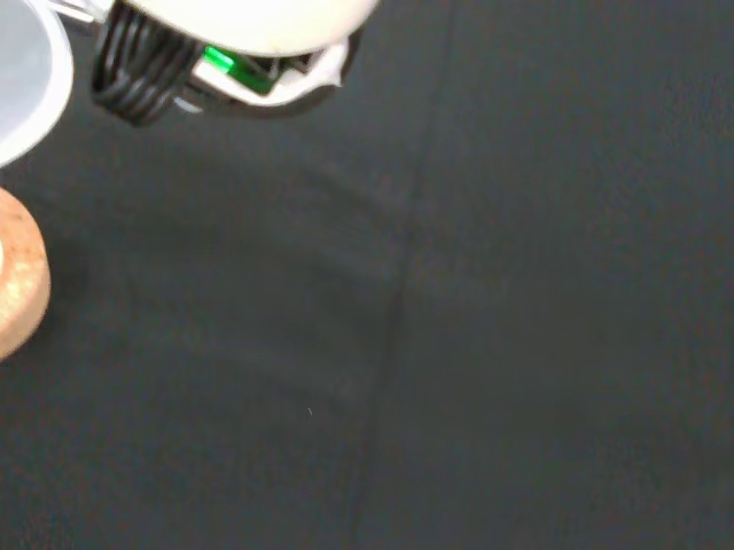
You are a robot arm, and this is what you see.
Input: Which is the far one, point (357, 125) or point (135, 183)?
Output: point (357, 125)
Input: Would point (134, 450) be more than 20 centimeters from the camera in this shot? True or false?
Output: true
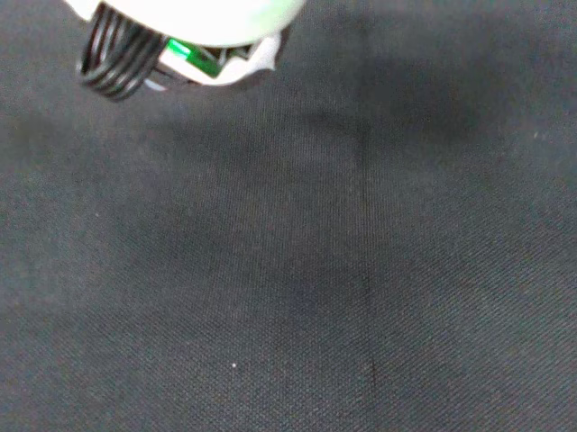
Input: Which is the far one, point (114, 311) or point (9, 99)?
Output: point (9, 99)
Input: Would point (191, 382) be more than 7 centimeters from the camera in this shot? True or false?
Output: true
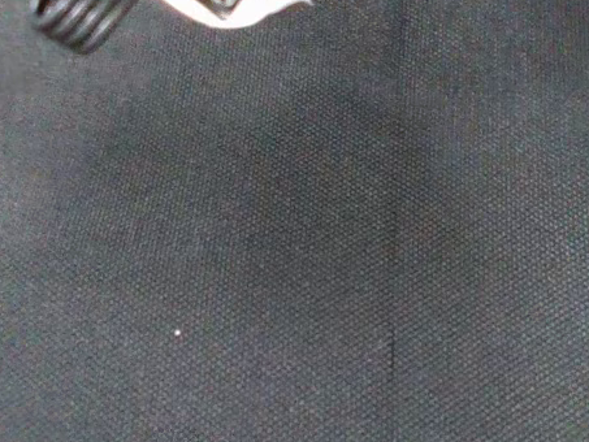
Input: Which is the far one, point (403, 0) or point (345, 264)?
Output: point (403, 0)
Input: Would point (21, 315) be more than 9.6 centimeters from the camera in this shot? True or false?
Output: true
